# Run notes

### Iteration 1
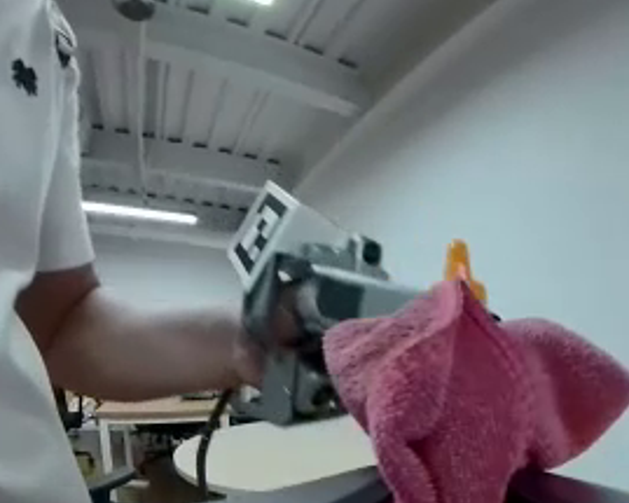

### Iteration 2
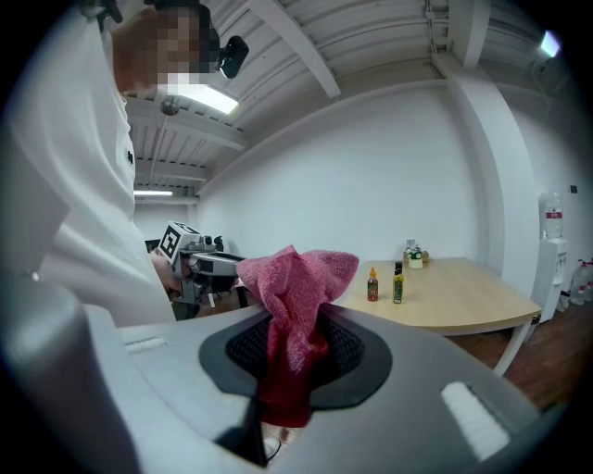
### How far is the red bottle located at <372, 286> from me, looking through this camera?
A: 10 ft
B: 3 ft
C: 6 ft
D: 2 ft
D

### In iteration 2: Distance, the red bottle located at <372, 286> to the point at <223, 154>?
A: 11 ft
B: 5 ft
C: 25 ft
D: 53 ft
A

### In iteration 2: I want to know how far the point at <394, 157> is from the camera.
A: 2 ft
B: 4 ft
B

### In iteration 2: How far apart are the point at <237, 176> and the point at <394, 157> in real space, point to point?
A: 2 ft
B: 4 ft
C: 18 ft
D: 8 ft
D

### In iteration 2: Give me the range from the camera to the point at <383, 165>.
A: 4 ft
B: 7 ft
A

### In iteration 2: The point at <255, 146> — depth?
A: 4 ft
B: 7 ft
B

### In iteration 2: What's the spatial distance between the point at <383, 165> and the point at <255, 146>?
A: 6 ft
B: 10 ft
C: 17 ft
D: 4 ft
A

